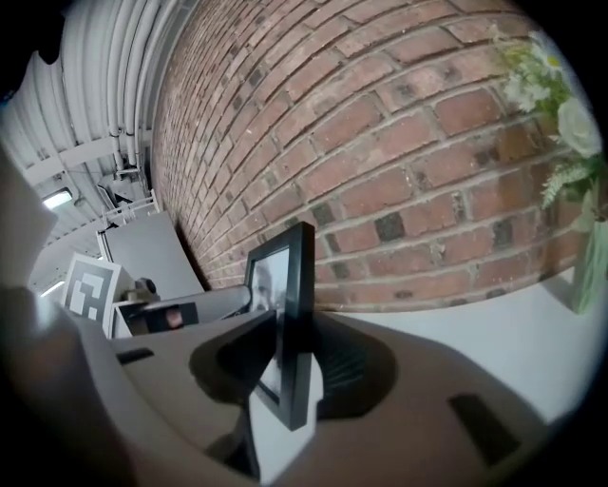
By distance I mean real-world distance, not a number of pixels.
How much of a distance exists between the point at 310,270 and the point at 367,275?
191 millimetres

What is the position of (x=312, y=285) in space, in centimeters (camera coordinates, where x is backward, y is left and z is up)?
(-10.2, -1.0, -3.1)

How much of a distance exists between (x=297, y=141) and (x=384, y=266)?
0.877 feet

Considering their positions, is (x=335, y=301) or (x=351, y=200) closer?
(x=351, y=200)

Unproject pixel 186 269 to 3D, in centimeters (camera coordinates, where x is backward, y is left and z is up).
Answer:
(-83.9, 77.8, -18.3)

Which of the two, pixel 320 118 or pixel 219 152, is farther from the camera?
pixel 219 152

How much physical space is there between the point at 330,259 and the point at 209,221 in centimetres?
53.2

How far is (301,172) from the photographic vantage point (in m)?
0.247

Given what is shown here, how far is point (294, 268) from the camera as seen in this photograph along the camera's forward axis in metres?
0.103

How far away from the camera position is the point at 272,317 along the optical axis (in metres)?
0.094

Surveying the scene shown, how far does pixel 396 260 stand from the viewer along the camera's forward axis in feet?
0.681

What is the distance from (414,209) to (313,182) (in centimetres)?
16.7

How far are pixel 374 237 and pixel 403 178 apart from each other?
3.88 inches

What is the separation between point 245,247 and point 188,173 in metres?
0.484

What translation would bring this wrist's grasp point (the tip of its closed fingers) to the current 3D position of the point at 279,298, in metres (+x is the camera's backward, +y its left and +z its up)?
(-0.005, 0.009, 0.008)

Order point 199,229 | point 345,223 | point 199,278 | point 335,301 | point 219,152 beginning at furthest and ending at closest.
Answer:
point 199,278, point 199,229, point 219,152, point 335,301, point 345,223

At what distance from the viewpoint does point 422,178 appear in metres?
0.147

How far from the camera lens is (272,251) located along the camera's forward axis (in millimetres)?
126

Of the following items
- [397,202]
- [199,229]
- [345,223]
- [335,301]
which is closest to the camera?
[397,202]

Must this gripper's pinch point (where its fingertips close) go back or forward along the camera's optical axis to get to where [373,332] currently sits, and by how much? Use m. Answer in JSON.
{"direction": "back", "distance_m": 0.048}

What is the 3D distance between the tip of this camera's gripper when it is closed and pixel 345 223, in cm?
18.0

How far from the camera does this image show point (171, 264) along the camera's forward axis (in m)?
0.772

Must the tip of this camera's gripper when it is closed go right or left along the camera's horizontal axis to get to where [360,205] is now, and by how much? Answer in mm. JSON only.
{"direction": "right", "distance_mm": 104}

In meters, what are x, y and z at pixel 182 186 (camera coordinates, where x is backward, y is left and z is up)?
(-0.630, 0.634, 0.308)

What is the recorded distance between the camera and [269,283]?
0.125m

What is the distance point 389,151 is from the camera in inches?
6.25

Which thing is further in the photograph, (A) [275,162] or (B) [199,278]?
(B) [199,278]
